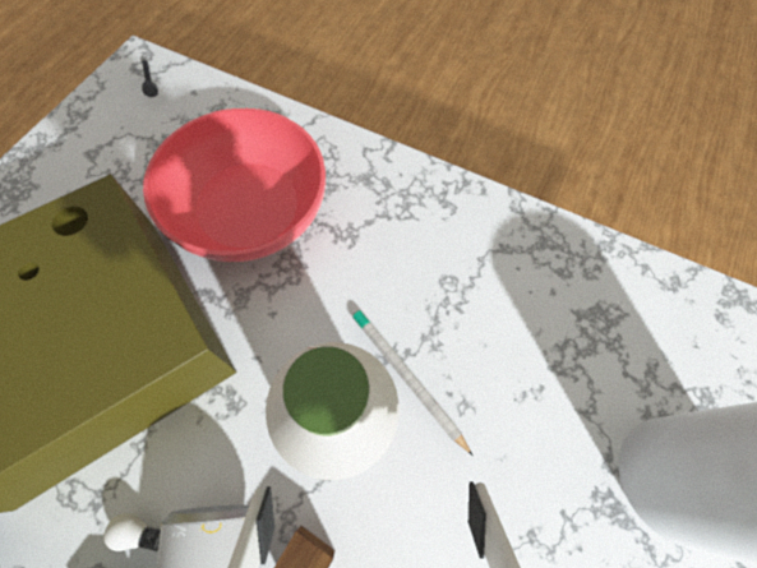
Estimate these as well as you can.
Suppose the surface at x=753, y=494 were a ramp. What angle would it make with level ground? 90°
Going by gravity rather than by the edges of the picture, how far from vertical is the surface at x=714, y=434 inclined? 0°
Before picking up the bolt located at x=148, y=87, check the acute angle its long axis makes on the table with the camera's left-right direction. 71°
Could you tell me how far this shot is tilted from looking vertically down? 24°
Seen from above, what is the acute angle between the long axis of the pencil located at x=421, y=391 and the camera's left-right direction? 51°
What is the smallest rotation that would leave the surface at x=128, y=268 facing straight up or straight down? 0°
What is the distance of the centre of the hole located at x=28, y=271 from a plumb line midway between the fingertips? 25 cm
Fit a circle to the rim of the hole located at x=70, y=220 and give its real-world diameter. 2 cm
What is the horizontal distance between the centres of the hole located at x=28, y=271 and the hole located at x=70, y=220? 4 cm
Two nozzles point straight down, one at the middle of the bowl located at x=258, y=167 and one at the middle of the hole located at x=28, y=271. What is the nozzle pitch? 15 cm
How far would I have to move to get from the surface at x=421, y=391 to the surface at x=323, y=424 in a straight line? 17 cm
